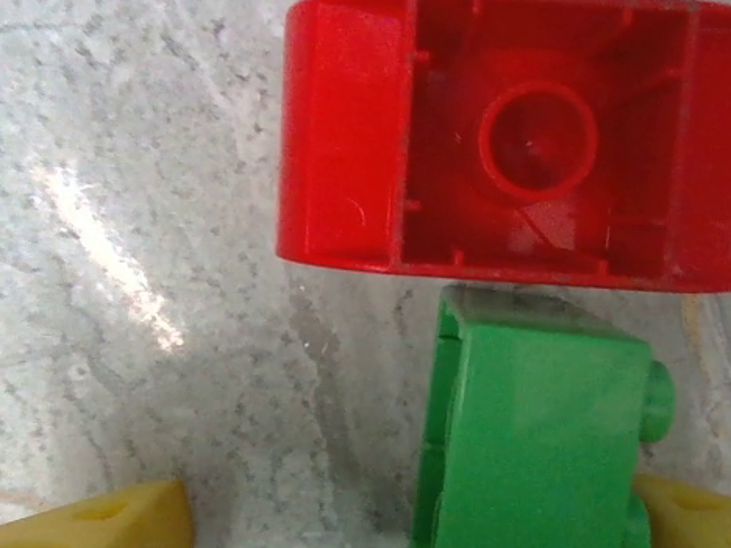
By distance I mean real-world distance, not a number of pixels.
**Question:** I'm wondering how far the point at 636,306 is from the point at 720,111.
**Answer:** Measured in 3D, the distance from the point at 720,111 to the point at 636,306 is 3.2 centimeters.

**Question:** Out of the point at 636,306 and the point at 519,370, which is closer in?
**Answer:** Between the point at 636,306 and the point at 519,370, the lens is nearest to the point at 519,370.

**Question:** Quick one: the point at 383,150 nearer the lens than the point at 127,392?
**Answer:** Yes

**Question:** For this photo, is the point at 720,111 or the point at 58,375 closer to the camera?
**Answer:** Of the point at 720,111 and the point at 58,375, the one in front from the camera's view is the point at 720,111.

